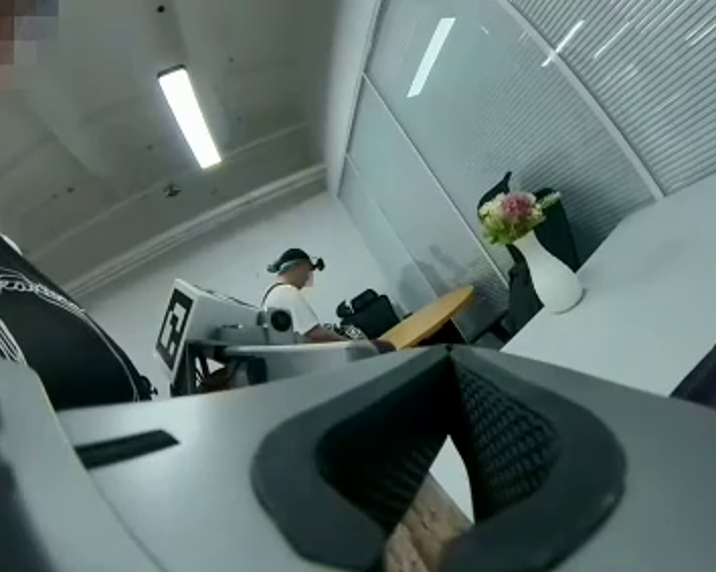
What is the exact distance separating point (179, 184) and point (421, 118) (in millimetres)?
3031

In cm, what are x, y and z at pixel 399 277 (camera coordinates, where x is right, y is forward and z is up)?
(47.2, 359.9, 8.5)

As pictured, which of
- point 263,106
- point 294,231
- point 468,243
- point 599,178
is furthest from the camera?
point 294,231

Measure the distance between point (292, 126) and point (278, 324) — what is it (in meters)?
3.905

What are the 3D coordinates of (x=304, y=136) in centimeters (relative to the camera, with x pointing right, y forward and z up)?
(-81.1, 391.2, 195.0)

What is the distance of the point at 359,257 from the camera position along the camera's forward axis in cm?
409.0

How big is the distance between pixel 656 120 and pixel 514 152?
0.647m

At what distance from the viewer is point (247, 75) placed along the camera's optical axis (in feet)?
9.713

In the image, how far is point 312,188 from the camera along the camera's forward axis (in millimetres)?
4304

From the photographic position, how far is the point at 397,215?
267.1 cm

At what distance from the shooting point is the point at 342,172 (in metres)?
3.410

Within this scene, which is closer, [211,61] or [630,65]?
[630,65]

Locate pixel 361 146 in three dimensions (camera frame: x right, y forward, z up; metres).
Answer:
(-0.021, 2.593, 1.231)

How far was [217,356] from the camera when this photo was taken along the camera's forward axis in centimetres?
23.4

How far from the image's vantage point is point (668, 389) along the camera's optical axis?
0.234m

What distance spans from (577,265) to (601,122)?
54.3cm

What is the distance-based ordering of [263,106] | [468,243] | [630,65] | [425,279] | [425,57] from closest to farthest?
1. [630,65]
2. [425,57]
3. [468,243]
4. [425,279]
5. [263,106]

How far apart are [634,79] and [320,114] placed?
3.167 meters

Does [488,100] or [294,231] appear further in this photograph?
[294,231]

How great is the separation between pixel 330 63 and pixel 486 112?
5.924 ft

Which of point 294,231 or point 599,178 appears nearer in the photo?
point 599,178

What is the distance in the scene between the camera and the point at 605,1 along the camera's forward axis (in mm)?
423

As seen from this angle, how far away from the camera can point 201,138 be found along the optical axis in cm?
251.6
